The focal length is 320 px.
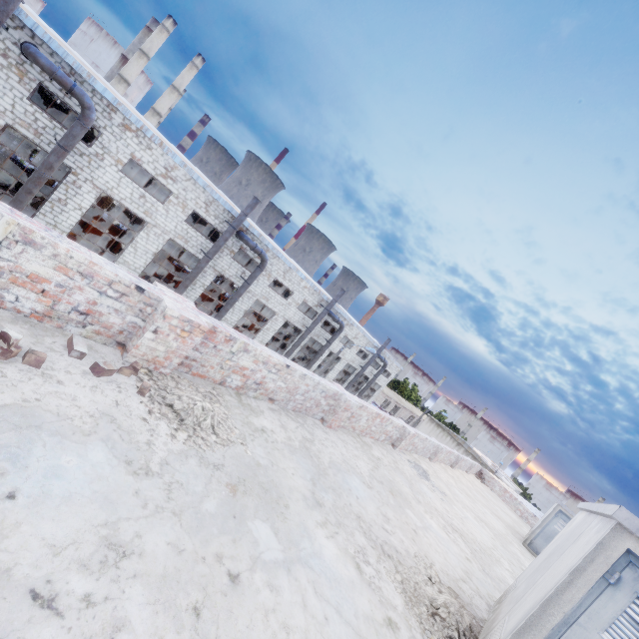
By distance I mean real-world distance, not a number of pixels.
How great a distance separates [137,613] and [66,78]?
21.1 meters

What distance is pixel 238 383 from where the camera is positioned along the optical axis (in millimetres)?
5105

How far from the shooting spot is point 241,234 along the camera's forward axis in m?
24.1

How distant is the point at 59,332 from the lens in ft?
10.6

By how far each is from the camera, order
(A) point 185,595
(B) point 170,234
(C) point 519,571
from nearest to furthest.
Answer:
1. (A) point 185,595
2. (C) point 519,571
3. (B) point 170,234

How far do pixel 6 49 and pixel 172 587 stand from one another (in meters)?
22.4

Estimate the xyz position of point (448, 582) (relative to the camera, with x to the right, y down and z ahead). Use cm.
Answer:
(201, 408, 496)

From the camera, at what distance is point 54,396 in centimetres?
254

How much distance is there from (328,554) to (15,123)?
22499mm

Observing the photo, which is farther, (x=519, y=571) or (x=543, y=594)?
(x=519, y=571)

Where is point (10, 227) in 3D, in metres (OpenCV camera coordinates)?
(-2.59, -0.77, 2.67)

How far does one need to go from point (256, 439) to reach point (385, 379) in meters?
48.4

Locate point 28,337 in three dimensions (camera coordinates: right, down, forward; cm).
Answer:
(-261, 17, 287)

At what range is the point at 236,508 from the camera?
9.73 feet

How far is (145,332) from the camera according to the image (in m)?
3.60

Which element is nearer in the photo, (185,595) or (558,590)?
(185,595)

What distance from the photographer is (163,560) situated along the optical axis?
2090mm

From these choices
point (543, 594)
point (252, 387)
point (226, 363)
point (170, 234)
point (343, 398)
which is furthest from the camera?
point (170, 234)

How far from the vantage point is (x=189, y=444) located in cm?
323

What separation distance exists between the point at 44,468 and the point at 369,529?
4052 mm

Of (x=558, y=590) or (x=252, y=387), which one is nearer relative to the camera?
(x=558, y=590)

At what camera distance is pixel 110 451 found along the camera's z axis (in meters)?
2.49

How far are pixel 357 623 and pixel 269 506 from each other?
1.26 m
